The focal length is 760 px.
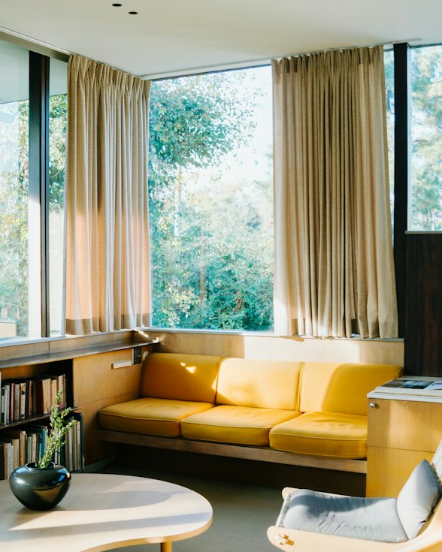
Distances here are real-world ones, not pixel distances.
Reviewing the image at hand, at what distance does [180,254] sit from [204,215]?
39 centimetres

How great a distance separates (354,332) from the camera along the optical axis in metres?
5.41

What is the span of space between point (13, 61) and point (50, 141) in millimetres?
585

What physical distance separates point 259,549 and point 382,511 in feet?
2.62

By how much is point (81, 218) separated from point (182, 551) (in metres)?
2.61

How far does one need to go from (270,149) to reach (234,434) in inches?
87.0

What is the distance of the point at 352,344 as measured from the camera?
5.37 m

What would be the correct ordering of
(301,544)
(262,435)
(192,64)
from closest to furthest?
(301,544) < (262,435) < (192,64)

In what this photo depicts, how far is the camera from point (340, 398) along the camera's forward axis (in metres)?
5.13

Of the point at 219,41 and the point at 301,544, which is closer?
the point at 301,544

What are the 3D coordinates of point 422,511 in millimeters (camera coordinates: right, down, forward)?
(849, 991, 3128)

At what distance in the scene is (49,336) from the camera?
538 centimetres

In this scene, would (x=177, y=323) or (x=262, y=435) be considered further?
(x=177, y=323)

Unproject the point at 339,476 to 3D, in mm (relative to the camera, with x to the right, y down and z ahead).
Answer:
(752, 1274, 4736)

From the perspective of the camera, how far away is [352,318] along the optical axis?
5336mm

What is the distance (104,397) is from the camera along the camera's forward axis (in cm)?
549

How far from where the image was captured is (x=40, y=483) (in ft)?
10.7

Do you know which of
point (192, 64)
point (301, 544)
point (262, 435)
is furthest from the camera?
point (192, 64)

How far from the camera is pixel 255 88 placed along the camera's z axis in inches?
232

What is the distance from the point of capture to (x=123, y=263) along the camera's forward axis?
5943 millimetres

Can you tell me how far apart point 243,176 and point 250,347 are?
1.32 meters

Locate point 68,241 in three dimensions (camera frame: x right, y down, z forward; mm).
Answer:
(-1094, -244, 5437)
